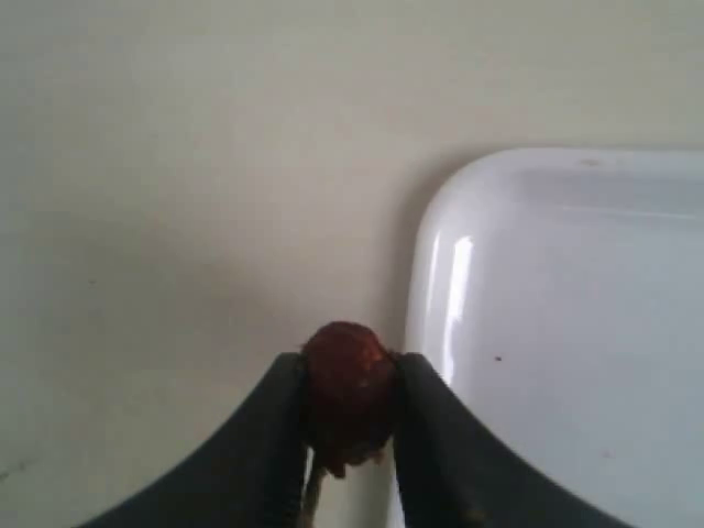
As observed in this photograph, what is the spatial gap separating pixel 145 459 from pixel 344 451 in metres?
0.182

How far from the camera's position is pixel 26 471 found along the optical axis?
1.017 feet

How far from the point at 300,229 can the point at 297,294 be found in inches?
0.98

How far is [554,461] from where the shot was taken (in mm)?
154

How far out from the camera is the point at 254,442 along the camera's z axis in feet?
0.264

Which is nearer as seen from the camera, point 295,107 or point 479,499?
point 479,499

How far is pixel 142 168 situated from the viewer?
10.23 inches

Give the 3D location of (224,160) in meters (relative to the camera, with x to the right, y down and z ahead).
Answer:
(-0.053, -0.034, 0.231)

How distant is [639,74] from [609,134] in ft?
0.057

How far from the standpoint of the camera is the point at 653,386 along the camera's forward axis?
14.1 centimetres

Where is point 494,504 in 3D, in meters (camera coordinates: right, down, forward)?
(0.017, 0.031, 0.065)

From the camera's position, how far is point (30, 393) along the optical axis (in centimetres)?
30.9

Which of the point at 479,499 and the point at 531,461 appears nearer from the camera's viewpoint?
the point at 479,499

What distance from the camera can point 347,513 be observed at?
0.193 metres

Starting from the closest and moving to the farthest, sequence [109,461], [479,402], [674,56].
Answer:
[674,56] < [479,402] < [109,461]

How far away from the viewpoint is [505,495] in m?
0.067

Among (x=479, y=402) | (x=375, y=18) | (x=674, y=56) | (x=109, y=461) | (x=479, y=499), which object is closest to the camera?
(x=479, y=499)

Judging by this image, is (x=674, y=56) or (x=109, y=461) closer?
(x=674, y=56)

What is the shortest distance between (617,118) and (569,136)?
0.013 metres

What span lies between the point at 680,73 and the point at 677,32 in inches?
0.43

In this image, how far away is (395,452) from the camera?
0.114m

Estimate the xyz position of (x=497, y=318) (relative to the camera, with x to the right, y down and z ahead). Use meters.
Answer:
(0.045, 0.023, 0.164)

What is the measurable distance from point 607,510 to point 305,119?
160 millimetres
